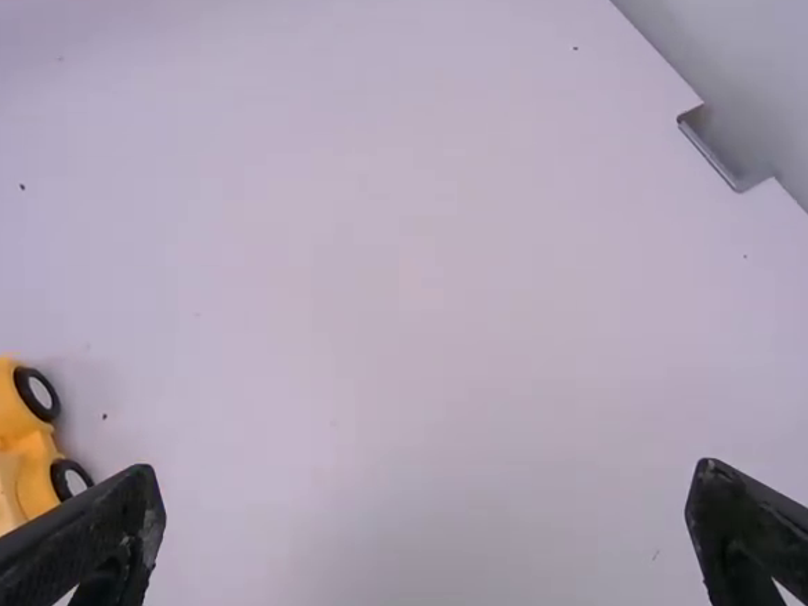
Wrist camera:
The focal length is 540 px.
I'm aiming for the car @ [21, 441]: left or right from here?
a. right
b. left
b.
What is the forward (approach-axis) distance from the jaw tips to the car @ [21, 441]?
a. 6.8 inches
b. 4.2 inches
b.
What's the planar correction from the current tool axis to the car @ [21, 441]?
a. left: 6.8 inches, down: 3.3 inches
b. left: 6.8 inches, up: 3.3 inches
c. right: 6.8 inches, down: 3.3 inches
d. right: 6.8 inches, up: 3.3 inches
a.
